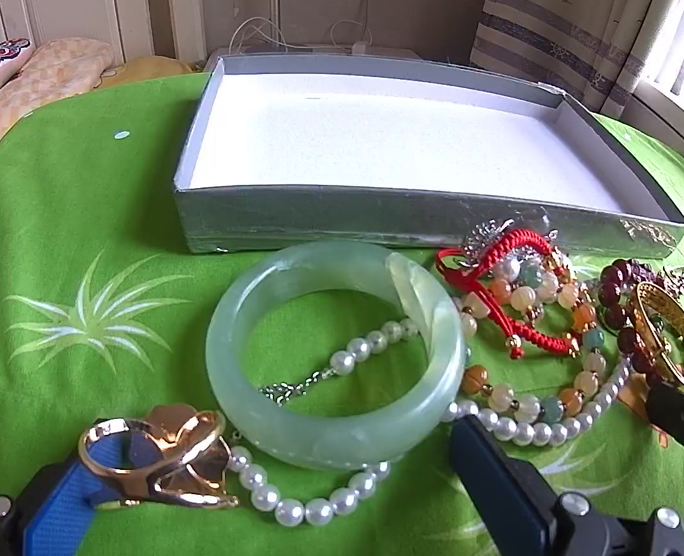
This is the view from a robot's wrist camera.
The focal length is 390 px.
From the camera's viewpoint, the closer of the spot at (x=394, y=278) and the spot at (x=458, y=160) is the spot at (x=394, y=278).
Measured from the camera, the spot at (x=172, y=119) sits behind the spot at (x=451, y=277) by 0.096 m.
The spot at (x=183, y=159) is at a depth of 0.141 m.
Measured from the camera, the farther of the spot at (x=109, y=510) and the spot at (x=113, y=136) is the spot at (x=113, y=136).
